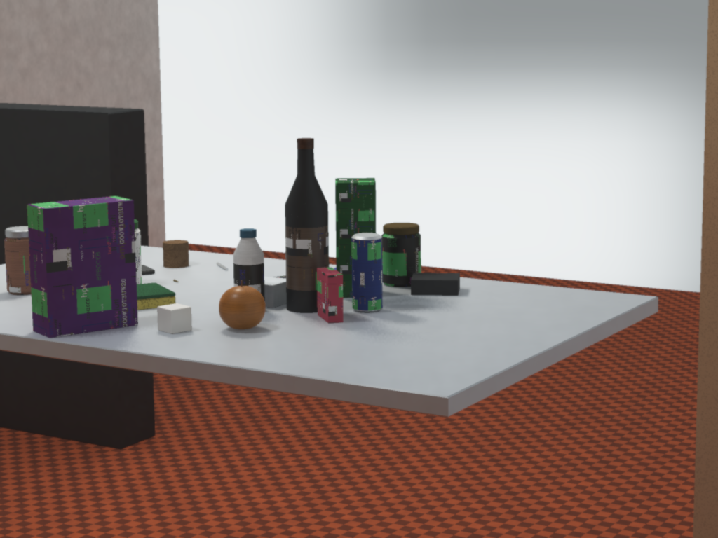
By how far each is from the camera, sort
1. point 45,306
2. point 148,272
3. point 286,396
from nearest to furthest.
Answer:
point 45,306, point 148,272, point 286,396

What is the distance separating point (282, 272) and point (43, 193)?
194.2 cm

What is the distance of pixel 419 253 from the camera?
3.009 meters

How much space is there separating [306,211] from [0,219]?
98.30 inches

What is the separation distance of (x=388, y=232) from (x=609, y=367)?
304.3 centimetres

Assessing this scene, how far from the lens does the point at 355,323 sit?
2696 mm

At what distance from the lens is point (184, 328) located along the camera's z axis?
2.641 metres

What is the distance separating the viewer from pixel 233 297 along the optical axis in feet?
8.607

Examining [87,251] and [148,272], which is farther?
[148,272]

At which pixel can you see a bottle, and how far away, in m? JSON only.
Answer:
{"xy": [305, 232], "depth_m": 2.756}

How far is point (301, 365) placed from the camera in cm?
240.7

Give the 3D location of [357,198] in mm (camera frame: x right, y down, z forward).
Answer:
(-3, -127, 2877)

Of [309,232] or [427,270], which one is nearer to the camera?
[309,232]

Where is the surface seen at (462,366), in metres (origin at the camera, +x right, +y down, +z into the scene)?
(0.155, 0.146, 2.388)

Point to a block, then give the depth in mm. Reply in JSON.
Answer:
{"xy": [174, 318], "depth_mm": 2626}

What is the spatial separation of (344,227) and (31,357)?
2.410 m

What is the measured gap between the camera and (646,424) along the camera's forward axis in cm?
512.4

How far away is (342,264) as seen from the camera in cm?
289.8

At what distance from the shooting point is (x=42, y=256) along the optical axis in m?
2.592
